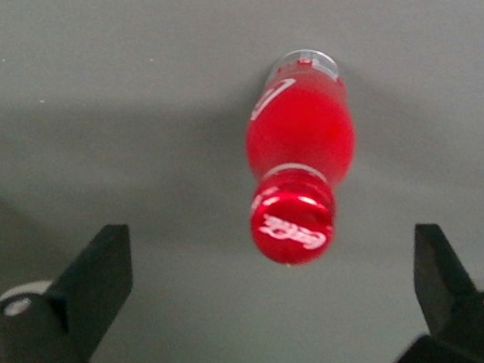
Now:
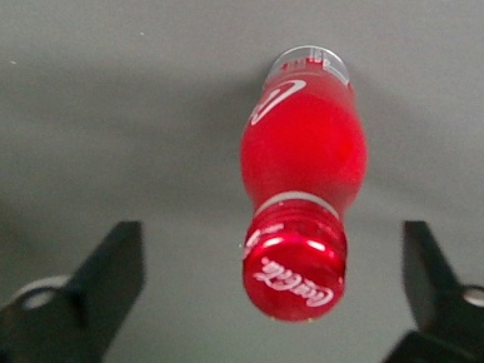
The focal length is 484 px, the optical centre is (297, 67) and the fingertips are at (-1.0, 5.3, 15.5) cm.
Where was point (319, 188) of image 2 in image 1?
[311, 160]
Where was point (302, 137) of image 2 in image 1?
[293, 122]
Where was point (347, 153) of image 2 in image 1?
[335, 133]
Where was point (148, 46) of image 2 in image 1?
[157, 71]
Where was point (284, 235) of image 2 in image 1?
[279, 195]
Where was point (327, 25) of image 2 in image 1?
[314, 30]
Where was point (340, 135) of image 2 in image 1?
[329, 119]
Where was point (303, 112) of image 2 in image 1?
[294, 102]
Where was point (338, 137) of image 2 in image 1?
[327, 120]
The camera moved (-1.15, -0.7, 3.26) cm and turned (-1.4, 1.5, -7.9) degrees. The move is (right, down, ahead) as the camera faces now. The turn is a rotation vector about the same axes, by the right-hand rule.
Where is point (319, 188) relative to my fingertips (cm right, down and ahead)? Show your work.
Match in image 1: (311, 160)
Lens distortion: small
Without the rotation = (311, 160) rotated by (1.4, -1.5, 7.9) degrees = (286, 148)
Parallax in y = 148 - 188 = -40 px
Pixels from centre = 148 - 67 = 81 px
Depth = (focal length * move down - pixels from centre * move ahead) / parallax = (484 * (-0.7) - 81 * 3.26) / (-40) = (-338.8 - 264.06) / (-40) = -602.86 / (-40) = 15.1 cm
Right of the camera = (x - centre x) * depth / focal length = (319 - 297) * 15.1 / 484 = 0.7 cm
Down from the camera = (y - centre y) * depth / focal length = (188 - 67) * 15.1 / 484 = 3.8 cm
From the fingertips = (right, down, depth) - fingertips = (0.7, 3.8, 15.1) - (-1.0, 5.3, 15.5) = (1.7, -1.5, -0.4) cm
Between the fingers? maybe
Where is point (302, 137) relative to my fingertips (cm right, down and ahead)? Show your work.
Match in image 1: (293, 122)
Lens distortion: small
Without the rotation = (293, 122) rotated by (1.4, -1.5, 7.9) degrees = (274, 108)
Parallax in y = 108 - 137 = -29 px
Pixels from centre = 108 - 67 = 41 px
Depth = (focal length * move down - pixels from centre * move ahead) / parallax = (484 * (-0.7) - 41 * 3.26) / (-29) = (-338.8 - 133.66) / (-29) = -472.46 / (-29) = 16.3 cm
Right of the camera = (x - centre x) * depth / focal length = (302 - 297) * 16.3 / 484 = 0.2 cm
Down from the camera = (y - centre y) * depth / focal length = (137 - 67) * 16.3 / 484 = 2.4 cm
From the fingertips = (right, down, depth) - fingertips = (0.2, 2.4, 16.3) - (-1.0, 5.3, 15.5) = (1.2, -2.9, 0.8) cm
Between the fingers? no
